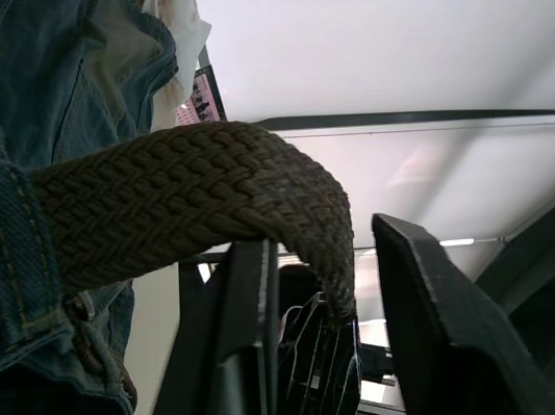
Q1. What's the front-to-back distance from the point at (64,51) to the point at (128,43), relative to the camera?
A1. From the viewpoint, the point at (128,43) is farther than the point at (64,51) by approximately 0.134 meters.

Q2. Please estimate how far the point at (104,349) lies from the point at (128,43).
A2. The straight-line distance between the point at (104,349) and the point at (128,43) is 0.315 meters.

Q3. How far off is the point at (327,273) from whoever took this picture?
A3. The distance between the lens and the point at (327,273) is 0.086 meters.

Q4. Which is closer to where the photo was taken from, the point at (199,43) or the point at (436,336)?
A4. Out of the point at (199,43) and the point at (436,336), closest to the camera is the point at (436,336).

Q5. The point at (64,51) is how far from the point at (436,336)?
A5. Straight-line distance, the point at (436,336) to the point at (64,51): 0.305 meters.

